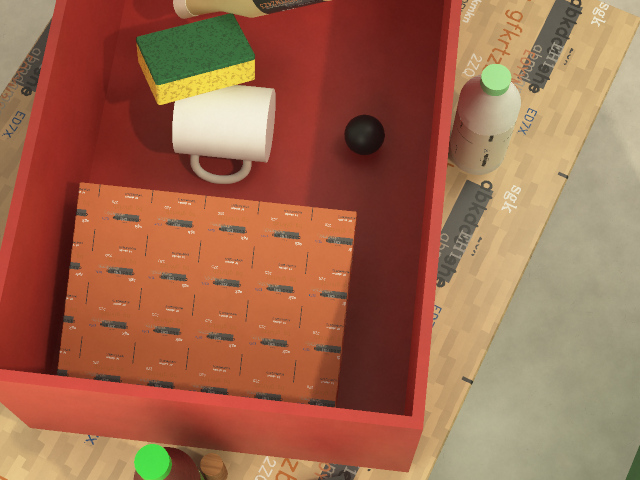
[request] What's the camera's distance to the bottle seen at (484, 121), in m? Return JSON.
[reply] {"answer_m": 1.26}
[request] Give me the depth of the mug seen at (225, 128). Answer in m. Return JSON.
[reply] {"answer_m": 1.30}
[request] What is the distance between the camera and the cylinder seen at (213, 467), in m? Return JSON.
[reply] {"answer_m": 1.21}
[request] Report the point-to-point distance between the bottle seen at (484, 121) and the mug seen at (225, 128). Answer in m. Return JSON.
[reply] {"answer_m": 0.27}
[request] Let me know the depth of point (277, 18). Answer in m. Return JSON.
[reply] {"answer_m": 1.45}
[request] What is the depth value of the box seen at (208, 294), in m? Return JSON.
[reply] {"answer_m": 1.24}
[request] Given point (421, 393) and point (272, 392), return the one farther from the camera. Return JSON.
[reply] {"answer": "point (272, 392)"}
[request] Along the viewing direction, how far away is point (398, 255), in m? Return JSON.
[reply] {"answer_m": 1.34}
